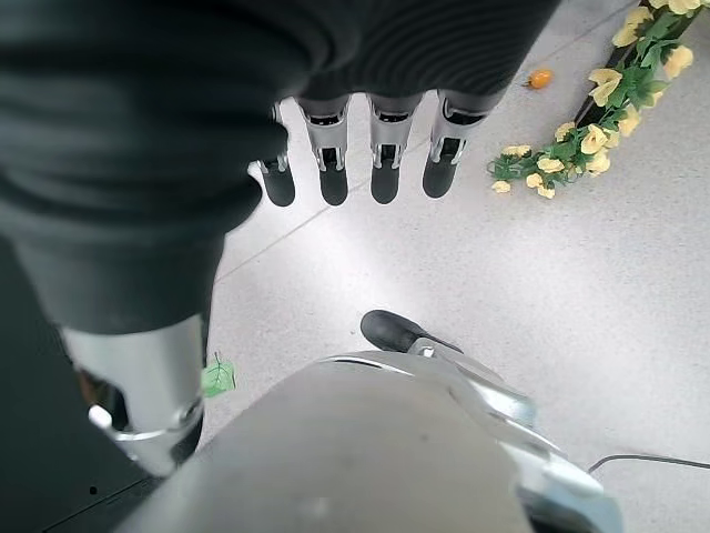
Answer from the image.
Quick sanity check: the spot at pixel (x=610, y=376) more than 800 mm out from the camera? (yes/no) No.
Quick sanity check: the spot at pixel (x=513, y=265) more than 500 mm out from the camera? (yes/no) Yes.
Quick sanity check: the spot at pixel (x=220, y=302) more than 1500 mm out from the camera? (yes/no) No.
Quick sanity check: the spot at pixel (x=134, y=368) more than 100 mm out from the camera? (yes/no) No.
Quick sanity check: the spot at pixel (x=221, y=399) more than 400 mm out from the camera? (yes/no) Yes.
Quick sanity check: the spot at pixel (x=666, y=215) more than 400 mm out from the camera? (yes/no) Yes.
